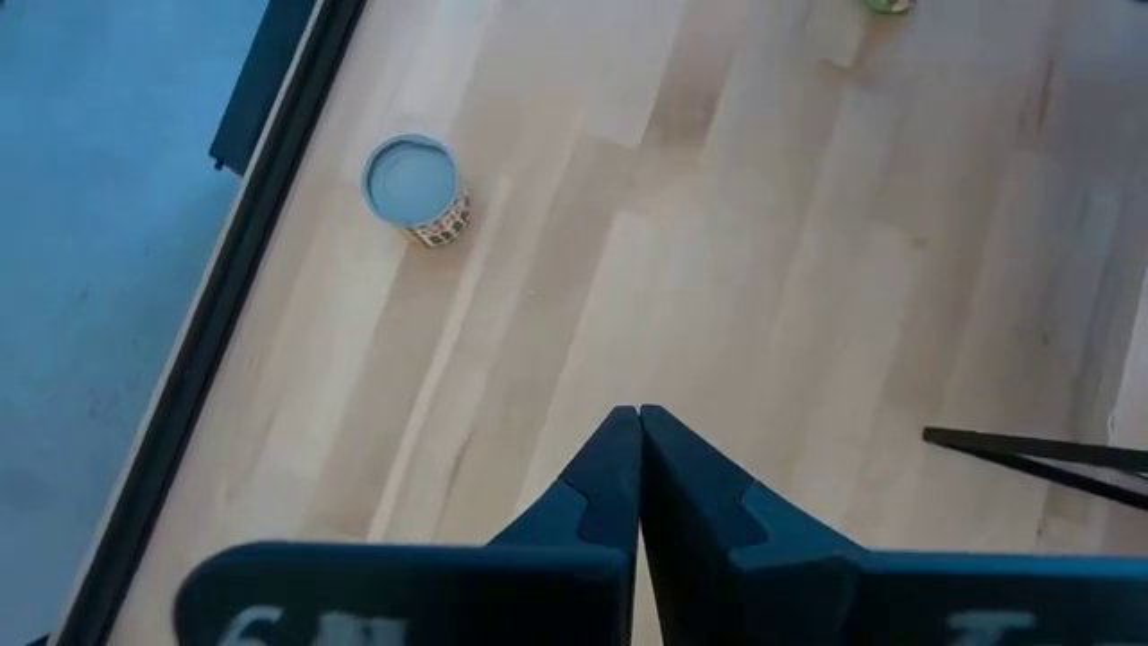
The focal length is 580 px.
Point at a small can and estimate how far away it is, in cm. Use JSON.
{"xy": [413, 185], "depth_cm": 39.1}
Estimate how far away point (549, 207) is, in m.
0.447
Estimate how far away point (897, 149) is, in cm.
45.9
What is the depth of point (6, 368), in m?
1.241
